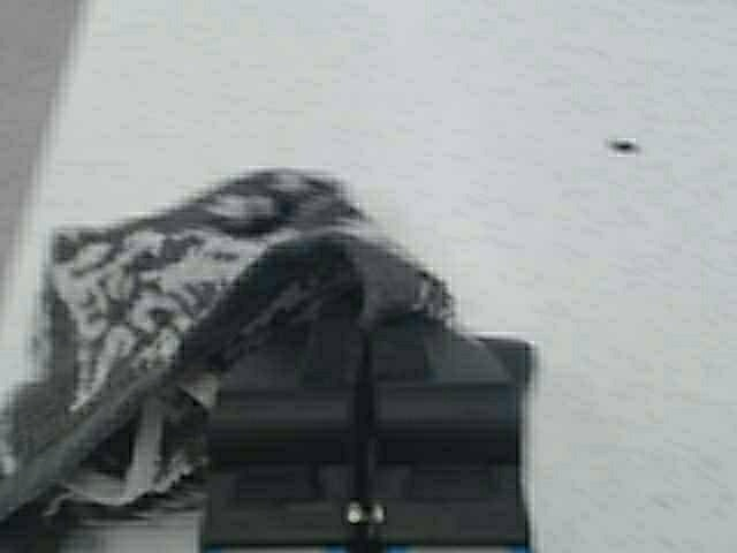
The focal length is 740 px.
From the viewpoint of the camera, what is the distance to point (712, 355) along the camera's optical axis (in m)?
0.242

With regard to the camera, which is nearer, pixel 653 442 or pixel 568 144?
pixel 653 442

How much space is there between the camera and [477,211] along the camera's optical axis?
0.288 meters

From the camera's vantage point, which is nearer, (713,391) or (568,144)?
(713,391)

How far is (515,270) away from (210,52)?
0.200m

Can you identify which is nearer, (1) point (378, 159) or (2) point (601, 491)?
(2) point (601, 491)

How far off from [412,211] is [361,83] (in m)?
0.084

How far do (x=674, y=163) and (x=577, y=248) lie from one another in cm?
6.0

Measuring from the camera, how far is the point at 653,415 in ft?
0.758

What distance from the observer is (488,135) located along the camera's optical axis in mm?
313

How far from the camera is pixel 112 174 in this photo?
321mm

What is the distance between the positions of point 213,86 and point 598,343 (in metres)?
0.216

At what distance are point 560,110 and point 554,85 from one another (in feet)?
0.053

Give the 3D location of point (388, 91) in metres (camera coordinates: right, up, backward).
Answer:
(-0.005, 0.076, -0.336)

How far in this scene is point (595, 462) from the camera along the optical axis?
223mm

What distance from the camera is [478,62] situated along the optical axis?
343mm

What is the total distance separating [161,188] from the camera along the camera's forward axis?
0.312 m

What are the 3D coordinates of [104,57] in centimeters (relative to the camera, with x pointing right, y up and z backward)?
(-15.0, 10.3, -37.6)

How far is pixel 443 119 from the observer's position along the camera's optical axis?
32.1cm

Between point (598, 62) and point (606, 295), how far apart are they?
0.129m

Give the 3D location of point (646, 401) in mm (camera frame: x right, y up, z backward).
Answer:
(78, -45, -234)
